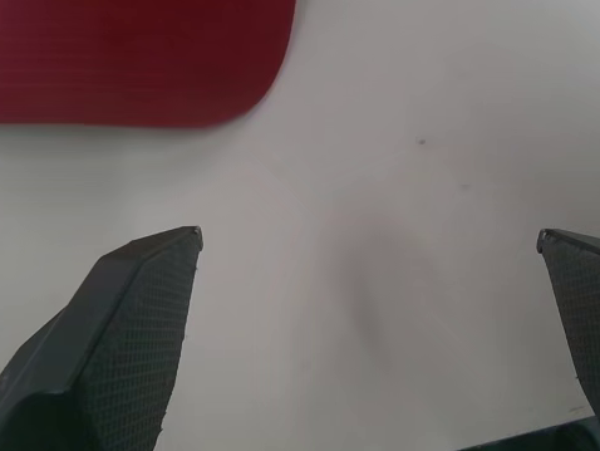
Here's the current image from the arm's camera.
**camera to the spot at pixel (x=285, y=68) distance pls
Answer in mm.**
214

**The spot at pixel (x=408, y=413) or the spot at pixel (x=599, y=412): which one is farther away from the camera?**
spot at pixel (x=408, y=413)

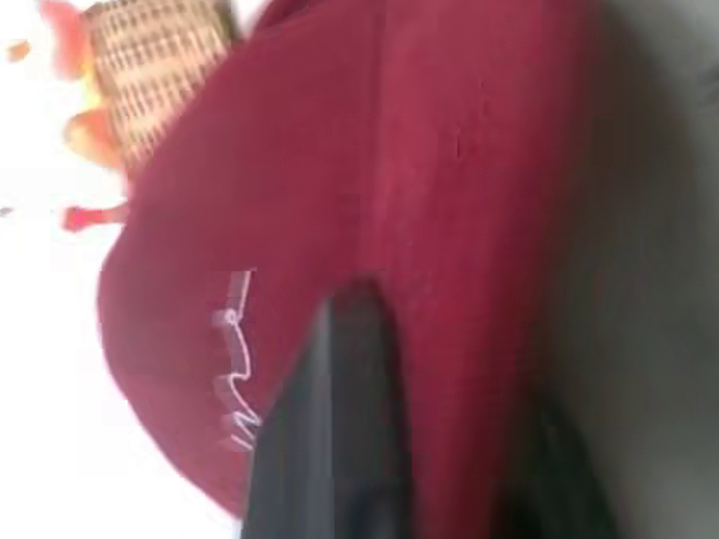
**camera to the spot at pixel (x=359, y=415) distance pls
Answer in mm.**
64

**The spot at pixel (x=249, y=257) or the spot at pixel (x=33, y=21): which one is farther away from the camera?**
spot at pixel (x=33, y=21)

